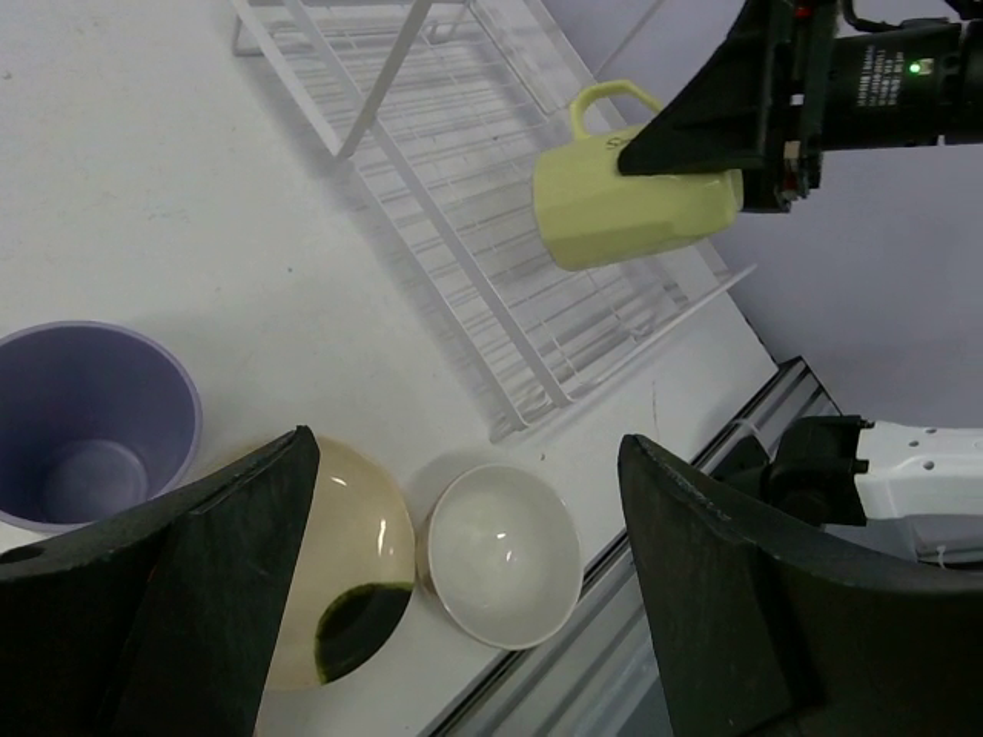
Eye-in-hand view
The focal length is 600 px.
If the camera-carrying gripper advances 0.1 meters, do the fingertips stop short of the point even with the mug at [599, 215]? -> yep
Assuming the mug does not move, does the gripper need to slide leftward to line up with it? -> nope
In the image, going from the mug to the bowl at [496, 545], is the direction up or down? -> down
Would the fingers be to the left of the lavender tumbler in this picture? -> nope
